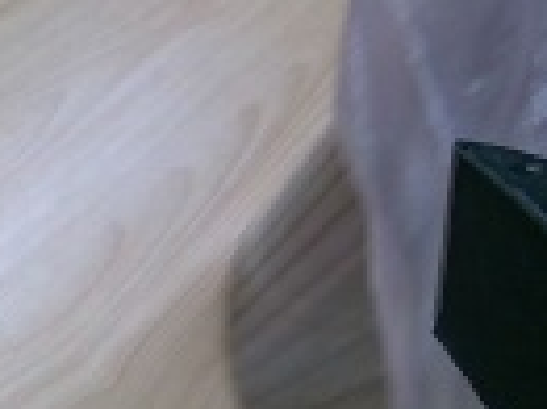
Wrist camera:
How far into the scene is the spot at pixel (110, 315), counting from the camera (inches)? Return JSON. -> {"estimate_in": 14.4}
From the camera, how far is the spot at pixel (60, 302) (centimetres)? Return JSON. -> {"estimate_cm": 35.8}
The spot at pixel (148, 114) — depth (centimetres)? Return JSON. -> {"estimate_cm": 40.5}
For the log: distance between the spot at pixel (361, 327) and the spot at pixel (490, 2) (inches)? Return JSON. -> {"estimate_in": 5.5}
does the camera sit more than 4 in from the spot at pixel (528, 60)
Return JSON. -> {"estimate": true}
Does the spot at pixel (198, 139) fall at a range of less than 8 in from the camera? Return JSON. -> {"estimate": false}
